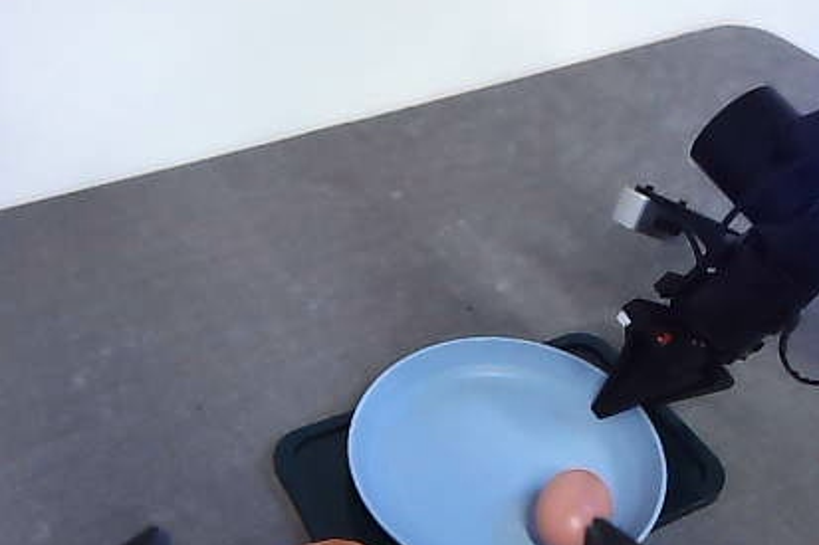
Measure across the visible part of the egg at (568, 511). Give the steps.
True span ≈ 5.6 cm
Edges: (543, 544), (596, 477)
Span in pixels = √((596 - 543)² + (544 - 477)²) = 85 px
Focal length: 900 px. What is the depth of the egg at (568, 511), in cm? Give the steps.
Distance from the camera = focal length × true span / span in pixels = 900 × 5.6 / 85 = 59.3 cm
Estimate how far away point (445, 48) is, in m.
0.950
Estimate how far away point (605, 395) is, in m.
0.634
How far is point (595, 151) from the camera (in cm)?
92.4
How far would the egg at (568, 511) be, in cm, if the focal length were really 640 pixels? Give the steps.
Distance from the camera = focal length × true span / span in pixels = 640 × 5.6 / 85 = 42.2 cm
